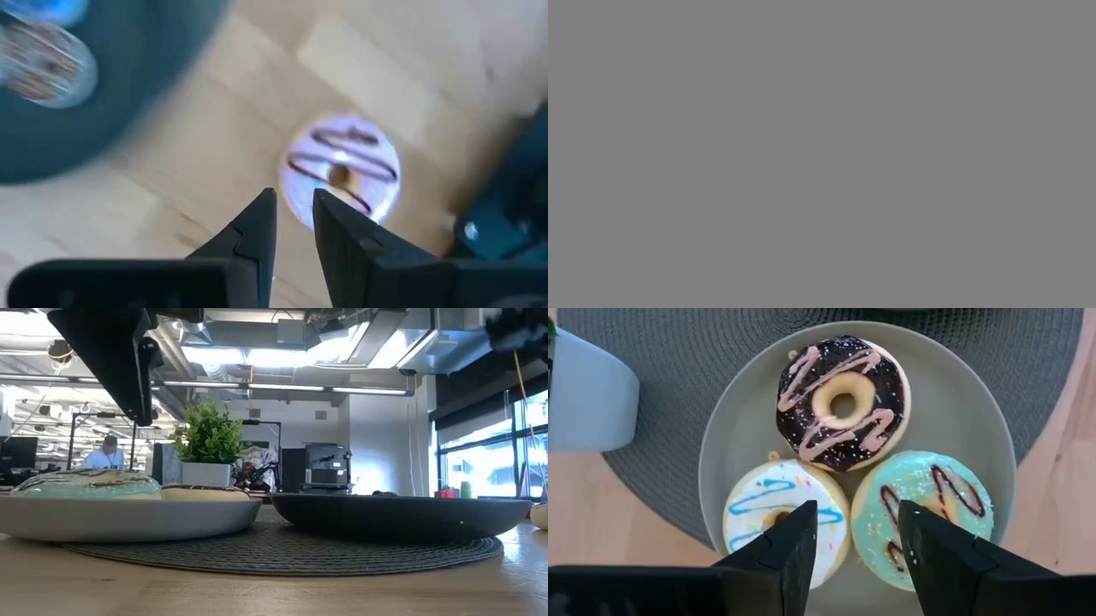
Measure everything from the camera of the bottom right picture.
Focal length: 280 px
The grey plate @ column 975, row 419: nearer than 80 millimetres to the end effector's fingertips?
nope
